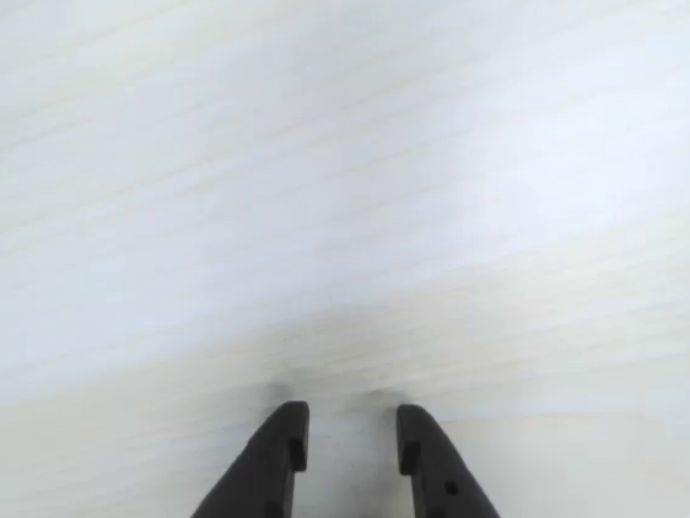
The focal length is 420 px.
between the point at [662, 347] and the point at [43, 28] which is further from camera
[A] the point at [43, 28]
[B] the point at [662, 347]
[A]
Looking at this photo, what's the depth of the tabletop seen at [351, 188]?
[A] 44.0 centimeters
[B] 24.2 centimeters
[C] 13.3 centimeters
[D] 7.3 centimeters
[C]
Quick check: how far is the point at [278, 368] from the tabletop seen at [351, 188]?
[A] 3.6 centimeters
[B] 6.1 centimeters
[B]
